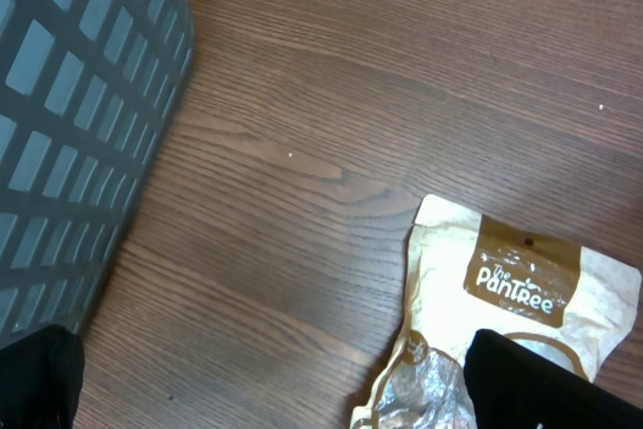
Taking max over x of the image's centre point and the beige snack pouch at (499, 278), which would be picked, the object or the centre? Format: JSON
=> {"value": "the object"}
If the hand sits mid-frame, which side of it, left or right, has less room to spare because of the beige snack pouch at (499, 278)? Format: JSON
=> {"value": "right"}
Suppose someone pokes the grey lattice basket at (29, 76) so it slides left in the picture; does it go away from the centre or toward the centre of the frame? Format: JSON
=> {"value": "away from the centre"}
